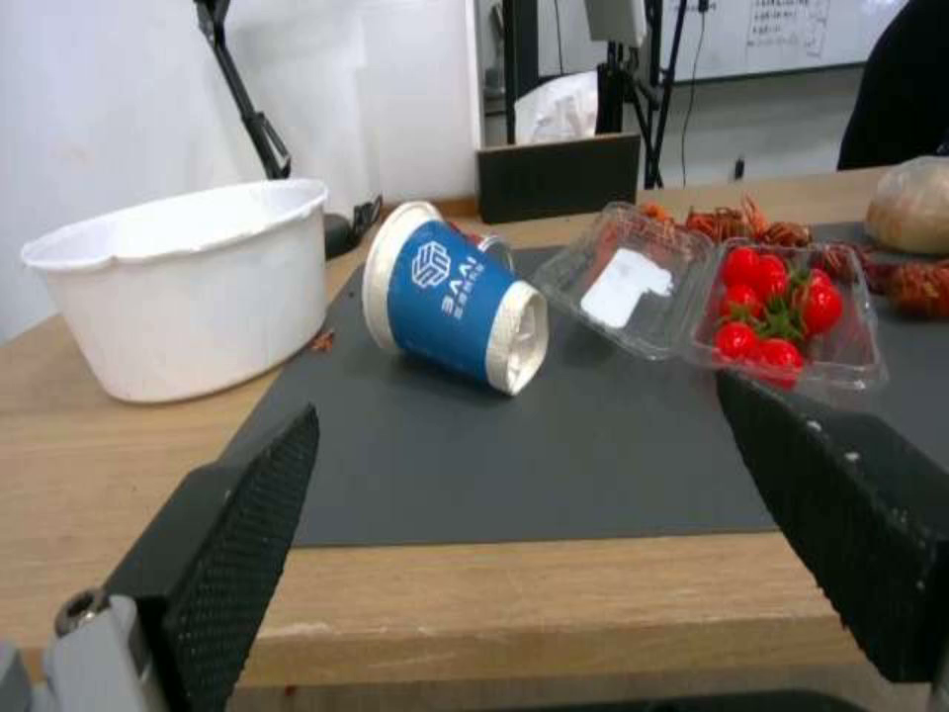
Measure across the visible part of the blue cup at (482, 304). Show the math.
True size ≈ 13.3 cm
Edges: (367, 262), (549, 329)
Size in the image = √((549 - 367)² + (329 - 262)²) = 194 px
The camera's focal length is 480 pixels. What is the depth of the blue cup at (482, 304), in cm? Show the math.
Depth = focal length × true size / size in the image = 480 × 13.3 / 194 = 32.9 cm
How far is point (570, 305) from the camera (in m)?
0.321
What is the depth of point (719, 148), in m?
2.675
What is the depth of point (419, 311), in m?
0.327
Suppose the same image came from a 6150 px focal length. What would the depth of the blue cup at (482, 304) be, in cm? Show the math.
Depth = focal length × true size / size in the image = 6150 × 13.3 / 194 = 421.6 cm
